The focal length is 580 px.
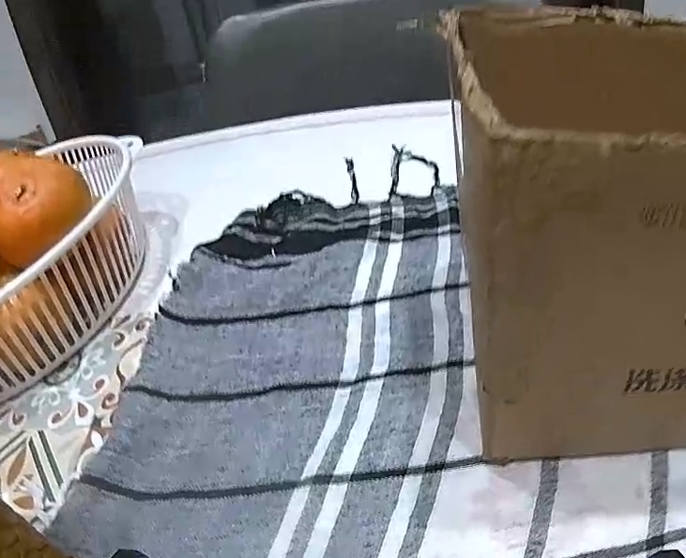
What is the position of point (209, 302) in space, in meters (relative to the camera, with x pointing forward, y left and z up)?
(0.345, 0.081, -0.013)

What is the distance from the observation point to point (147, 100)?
1563 mm

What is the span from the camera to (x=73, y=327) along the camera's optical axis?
338 millimetres

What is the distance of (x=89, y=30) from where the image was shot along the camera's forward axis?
142.6 centimetres

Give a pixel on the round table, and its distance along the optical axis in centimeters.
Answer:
(264, 139), 55.2 centimeters

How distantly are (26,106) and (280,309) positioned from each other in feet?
4.920

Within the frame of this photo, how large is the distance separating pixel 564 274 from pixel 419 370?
0.131 metres

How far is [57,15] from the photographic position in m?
1.358

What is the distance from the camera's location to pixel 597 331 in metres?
0.172

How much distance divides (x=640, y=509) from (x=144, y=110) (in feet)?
5.455

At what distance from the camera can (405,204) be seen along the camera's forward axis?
1.321ft

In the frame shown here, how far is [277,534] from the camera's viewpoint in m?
0.222

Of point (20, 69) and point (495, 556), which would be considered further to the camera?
point (20, 69)

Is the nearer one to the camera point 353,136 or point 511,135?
point 511,135

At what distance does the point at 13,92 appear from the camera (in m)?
1.399

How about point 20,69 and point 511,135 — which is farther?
point 20,69

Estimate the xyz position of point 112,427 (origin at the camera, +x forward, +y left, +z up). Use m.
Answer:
(0.275, 0.121, -0.072)

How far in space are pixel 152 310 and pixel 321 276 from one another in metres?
0.116
